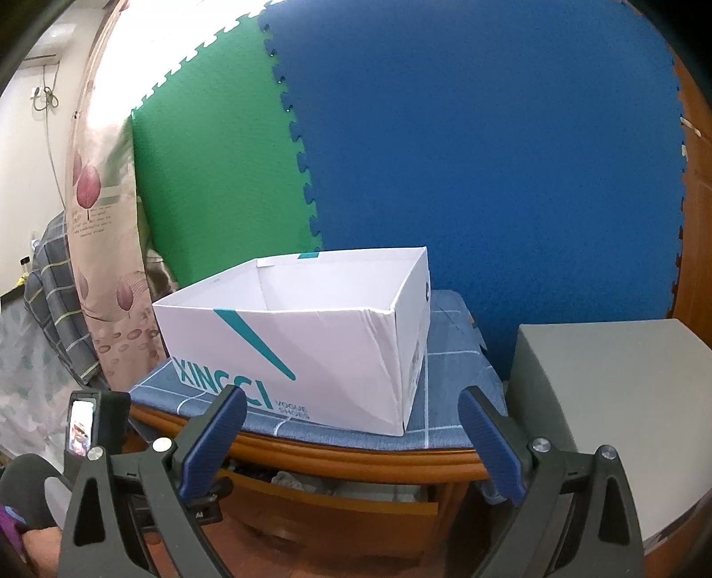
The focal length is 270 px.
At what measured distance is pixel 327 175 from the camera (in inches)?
20.63

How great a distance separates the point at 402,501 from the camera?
28.2 centimetres

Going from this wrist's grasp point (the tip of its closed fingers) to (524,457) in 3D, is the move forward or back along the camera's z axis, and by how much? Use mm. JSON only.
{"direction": "back", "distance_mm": 69}

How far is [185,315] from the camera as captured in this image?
238 millimetres

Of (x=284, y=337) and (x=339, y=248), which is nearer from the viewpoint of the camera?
(x=284, y=337)

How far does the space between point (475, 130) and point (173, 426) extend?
65.5cm

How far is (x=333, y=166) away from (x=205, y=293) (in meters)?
0.357

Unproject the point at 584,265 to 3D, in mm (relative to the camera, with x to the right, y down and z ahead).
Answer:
(497, -89, 420)

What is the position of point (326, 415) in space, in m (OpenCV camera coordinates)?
(-0.020, 0.091, 0.218)

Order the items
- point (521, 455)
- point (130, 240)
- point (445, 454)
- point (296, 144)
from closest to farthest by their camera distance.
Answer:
point (521, 455), point (445, 454), point (296, 144), point (130, 240)

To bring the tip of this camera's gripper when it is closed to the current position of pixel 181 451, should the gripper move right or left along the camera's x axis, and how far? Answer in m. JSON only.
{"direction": "left", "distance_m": 0.053}

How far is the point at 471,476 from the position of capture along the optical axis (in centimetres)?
17.2

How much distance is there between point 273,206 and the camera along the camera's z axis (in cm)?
59.5

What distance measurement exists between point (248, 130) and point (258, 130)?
0.027 meters

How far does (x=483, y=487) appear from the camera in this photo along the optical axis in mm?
228

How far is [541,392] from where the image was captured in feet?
0.925

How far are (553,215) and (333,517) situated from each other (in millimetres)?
618

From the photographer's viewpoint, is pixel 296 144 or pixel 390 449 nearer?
pixel 390 449

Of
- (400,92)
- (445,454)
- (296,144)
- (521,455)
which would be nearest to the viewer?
(521,455)

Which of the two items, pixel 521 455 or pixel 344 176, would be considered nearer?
pixel 521 455

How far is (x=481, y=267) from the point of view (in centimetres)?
50.6

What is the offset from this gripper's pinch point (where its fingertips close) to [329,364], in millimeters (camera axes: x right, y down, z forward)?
(-17, 5, 65)

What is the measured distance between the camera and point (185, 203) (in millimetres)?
657

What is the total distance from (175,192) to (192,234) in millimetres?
148

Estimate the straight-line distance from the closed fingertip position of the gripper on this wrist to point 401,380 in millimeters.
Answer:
69

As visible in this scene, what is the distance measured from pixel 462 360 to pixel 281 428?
0.207m

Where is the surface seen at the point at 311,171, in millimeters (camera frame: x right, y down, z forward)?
(-84, -290, 531)
